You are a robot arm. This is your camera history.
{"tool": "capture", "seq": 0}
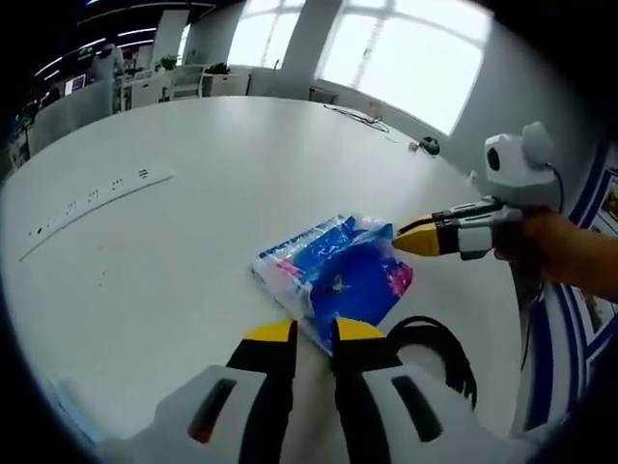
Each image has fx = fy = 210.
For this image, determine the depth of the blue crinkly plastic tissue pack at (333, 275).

15.5 cm.

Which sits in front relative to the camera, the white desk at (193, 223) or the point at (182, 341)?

The point at (182, 341).

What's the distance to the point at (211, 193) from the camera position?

21.2 cm.

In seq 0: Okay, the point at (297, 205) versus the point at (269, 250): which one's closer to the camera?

The point at (269, 250).

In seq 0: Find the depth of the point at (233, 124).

40.7 cm.

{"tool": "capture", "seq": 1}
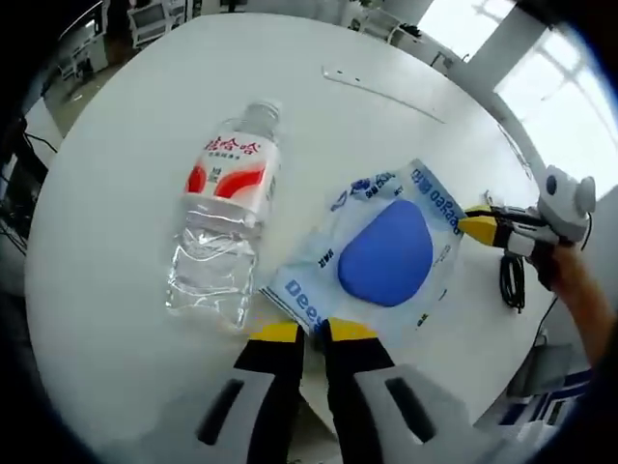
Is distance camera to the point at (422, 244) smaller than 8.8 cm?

No.

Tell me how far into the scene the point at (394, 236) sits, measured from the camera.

16.3 cm.

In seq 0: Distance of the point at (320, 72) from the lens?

196.7 cm.

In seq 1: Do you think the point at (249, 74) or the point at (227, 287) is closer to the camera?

The point at (227, 287).

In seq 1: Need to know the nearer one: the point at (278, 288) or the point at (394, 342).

The point at (278, 288).

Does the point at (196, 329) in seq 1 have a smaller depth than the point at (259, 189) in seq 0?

Yes.

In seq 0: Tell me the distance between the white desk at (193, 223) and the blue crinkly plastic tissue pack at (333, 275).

14.0 cm.

